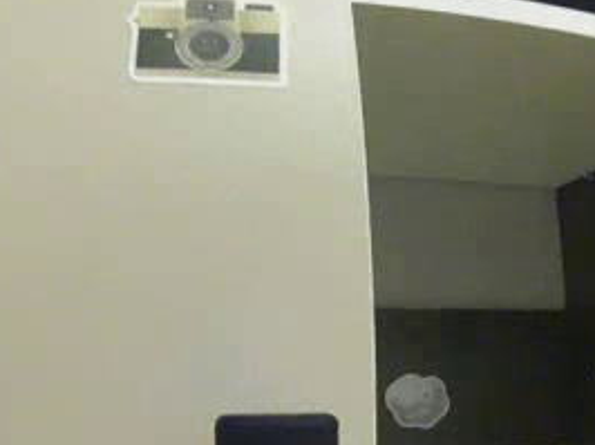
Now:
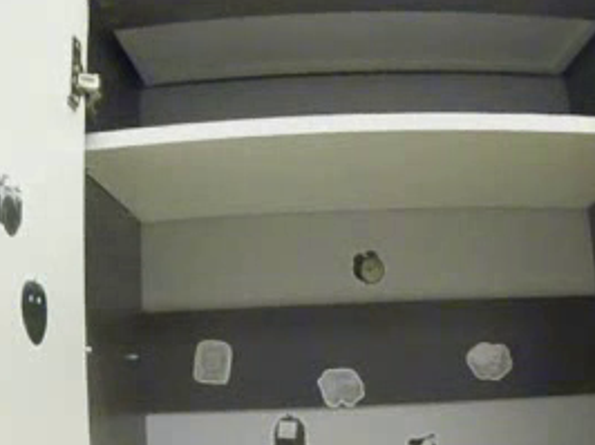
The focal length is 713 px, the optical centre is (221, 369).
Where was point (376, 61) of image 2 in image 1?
out of view
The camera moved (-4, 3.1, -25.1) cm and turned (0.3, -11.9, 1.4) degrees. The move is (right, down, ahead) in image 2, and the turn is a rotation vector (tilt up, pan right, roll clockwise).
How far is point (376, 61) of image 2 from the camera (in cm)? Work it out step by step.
Same point in image 1: out of view, so can't triangulate
Estimated depth ≈ 68.0 cm
